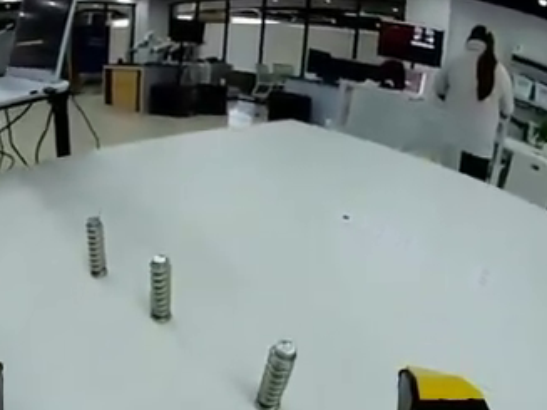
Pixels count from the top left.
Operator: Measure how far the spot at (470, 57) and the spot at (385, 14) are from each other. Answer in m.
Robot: 4.132 meters
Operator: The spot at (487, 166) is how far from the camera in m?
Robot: 2.046 meters
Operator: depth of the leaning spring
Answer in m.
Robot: 0.190 meters
